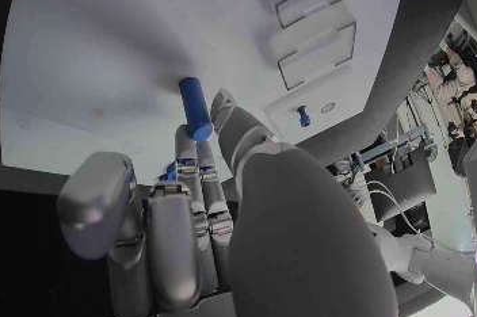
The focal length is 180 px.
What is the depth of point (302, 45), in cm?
11.7
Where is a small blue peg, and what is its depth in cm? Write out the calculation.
Location: (194, 106)
Edge pixels: (187, 77), (203, 141)
Size in pixels = √((203 - 187)² + (141 - 77)²) = 66 px
Physical size ≈ 4.5 cm
Distance = focal length × physical size / size in pixels = 180 × 4.5 / 66 = 12.3 cm
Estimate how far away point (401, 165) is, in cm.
112.5
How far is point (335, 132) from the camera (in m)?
0.38
